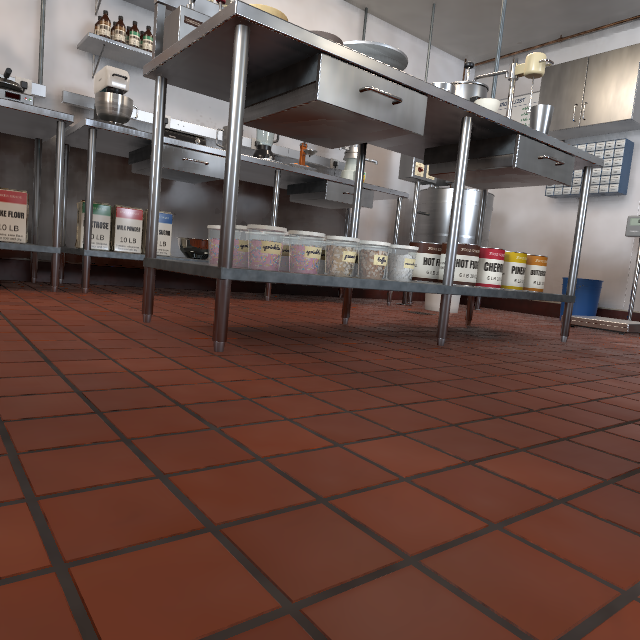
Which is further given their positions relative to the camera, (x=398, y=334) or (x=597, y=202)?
(x=597, y=202)

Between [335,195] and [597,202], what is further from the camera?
[597,202]

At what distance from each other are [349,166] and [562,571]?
12.710ft

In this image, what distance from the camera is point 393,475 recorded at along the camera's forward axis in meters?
0.68

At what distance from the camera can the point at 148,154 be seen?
3.00 metres

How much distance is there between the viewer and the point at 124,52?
126.58 inches

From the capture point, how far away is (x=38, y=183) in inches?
123.20

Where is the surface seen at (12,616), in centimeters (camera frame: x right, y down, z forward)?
(-21.3, 20.6, 36.2)

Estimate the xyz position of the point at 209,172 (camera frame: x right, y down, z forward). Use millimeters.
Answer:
(-654, -873, 3090)

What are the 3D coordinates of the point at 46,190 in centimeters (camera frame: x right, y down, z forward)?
(-169.7, -80.4, 323.9)

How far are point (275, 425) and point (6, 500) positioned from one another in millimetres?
401

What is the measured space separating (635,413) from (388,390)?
1.827 ft

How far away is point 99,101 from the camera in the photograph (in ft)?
9.34

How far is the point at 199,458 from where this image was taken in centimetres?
67.5

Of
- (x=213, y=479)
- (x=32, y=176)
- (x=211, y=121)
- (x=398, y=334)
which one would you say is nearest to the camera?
(x=213, y=479)

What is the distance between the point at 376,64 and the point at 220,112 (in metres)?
2.56

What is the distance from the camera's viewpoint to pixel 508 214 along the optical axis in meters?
5.16

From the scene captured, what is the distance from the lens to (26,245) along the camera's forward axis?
8.509 feet

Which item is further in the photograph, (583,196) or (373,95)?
(583,196)

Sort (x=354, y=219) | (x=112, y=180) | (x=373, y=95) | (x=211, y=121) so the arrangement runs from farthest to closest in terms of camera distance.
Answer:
(x=211, y=121), (x=112, y=180), (x=354, y=219), (x=373, y=95)

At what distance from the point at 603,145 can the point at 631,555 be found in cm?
459.2

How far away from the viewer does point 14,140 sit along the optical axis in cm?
310.2

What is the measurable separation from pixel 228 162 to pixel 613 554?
3.949 feet
